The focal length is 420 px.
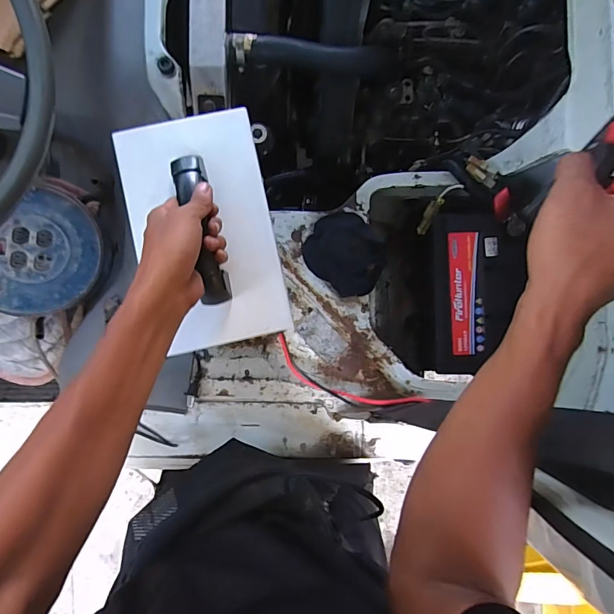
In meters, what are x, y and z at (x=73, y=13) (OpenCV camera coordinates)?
(-0.518, -0.652, 0.924)

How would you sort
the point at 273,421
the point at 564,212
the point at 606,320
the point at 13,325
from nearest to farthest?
the point at 564,212, the point at 606,320, the point at 273,421, the point at 13,325

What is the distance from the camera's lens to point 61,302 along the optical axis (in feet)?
2.721

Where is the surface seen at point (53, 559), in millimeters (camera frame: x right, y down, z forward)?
(-185, 184, 303)

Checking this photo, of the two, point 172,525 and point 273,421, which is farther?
point 273,421

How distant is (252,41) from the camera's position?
2.257ft

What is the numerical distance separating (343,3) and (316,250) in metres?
0.411

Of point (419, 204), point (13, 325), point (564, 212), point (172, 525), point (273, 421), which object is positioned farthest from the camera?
point (13, 325)

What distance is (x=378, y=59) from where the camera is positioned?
72.0 cm

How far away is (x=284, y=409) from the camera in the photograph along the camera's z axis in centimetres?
68.4

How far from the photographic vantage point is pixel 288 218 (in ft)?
2.396

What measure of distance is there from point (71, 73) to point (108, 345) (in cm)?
90.1

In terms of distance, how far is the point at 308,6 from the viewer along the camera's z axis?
37.13 inches

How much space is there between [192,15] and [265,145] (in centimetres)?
23.2

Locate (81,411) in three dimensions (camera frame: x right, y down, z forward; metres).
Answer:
(-0.177, 0.082, 0.326)

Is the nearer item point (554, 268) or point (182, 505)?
point (554, 268)

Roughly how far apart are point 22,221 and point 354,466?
769mm

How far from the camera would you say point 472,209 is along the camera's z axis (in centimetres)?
70.0

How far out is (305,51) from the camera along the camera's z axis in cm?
70.0

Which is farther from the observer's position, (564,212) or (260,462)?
(260,462)

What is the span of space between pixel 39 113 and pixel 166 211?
0.128 metres

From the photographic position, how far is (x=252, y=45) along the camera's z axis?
689 millimetres

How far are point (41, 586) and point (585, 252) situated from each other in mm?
444
